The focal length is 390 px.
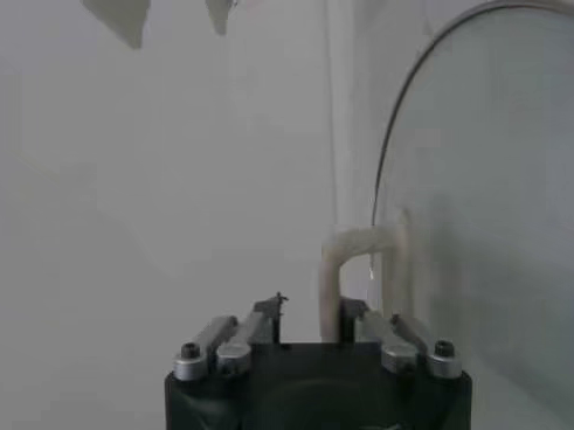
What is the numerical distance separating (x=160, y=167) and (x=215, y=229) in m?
0.114

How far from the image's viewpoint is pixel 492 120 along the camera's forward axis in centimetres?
17.1

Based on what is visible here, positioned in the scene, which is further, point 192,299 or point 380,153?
point 192,299

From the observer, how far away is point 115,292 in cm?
52.8

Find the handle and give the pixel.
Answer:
(359, 242)

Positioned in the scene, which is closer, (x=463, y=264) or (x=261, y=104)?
(x=463, y=264)

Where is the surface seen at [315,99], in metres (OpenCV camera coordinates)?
(0.040, -0.166, 0.554)

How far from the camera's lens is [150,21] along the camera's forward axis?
524 millimetres

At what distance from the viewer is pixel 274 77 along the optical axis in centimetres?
54.5

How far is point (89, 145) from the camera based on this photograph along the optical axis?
20.42 inches

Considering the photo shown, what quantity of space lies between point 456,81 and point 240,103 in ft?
1.259

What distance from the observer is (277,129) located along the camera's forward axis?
1.799 ft

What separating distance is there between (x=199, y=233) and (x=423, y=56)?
0.387 metres

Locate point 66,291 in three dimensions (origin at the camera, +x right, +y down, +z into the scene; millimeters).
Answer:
(-302, 104, 520)

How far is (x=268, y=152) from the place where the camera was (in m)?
0.548

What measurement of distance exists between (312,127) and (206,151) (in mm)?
155

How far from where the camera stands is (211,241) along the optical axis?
54.1cm

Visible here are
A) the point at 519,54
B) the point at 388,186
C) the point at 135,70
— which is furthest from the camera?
the point at 135,70
